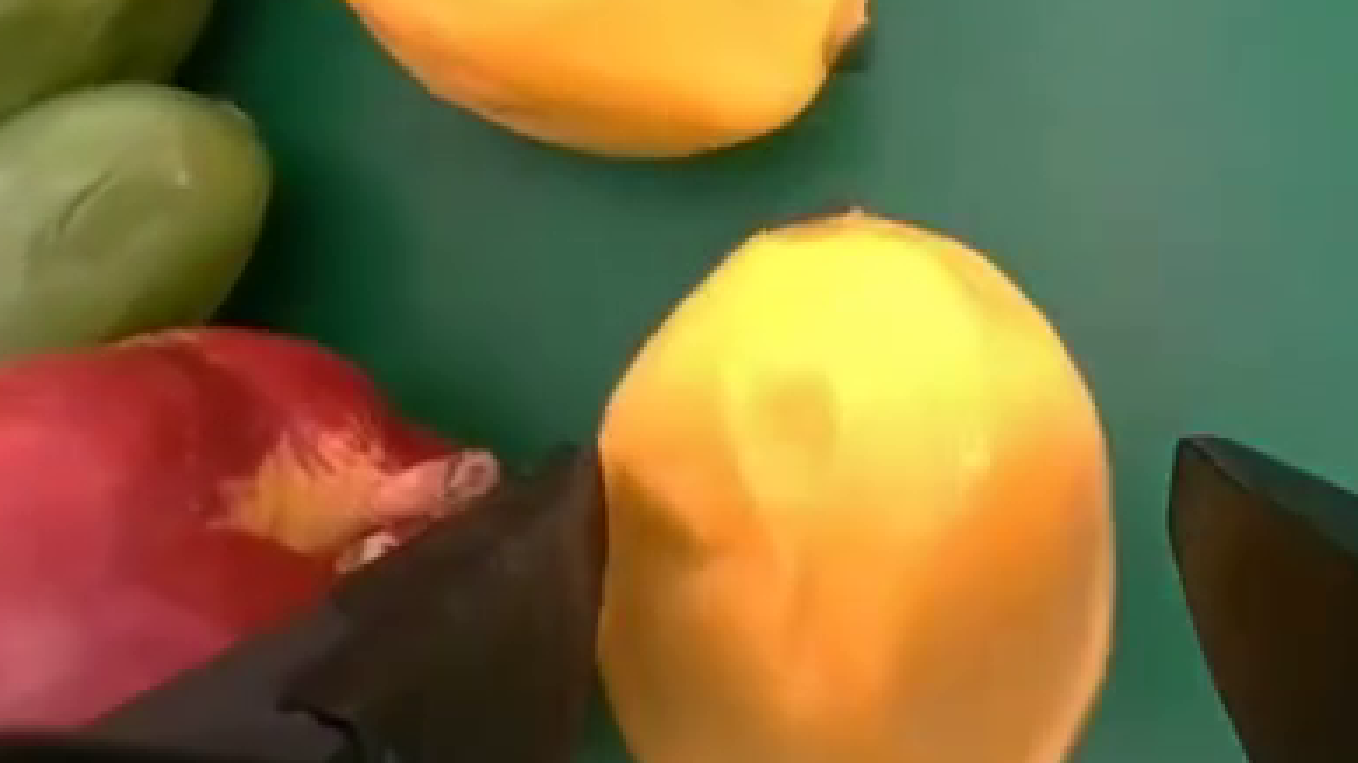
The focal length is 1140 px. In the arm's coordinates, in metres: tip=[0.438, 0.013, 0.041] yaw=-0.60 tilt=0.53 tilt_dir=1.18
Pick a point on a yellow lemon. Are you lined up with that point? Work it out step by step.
Yellow lemon: pixel (859, 551)
Where the gripper would land: (870, 505)
Error right in the image ≈ -0.002 m
Error up in the image ≈ -0.005 m
Image right, in the arm's axes = (cos(yaw), sin(yaw)) = (cos(-0.60), sin(-0.60)) = (0.825, -0.565)
Image up, in the arm's axes = (-sin(yaw), cos(yaw)) = (0.565, 0.825)
Move = error right × image right + error up × image up = -0.002 × (0.825, -0.565) + (-0.005) × (0.565, 0.825) = (-0.004, -0.003) m
New position = tip + move = (0.438, 0.013) + (-0.004, -0.003) = (0.434, 0.010) m
Length of the move = √((-0.004)² + (-0.003)²) = 0.005 m
Lined up (within 0.02 m)? 0.005 < 0.02, so yes
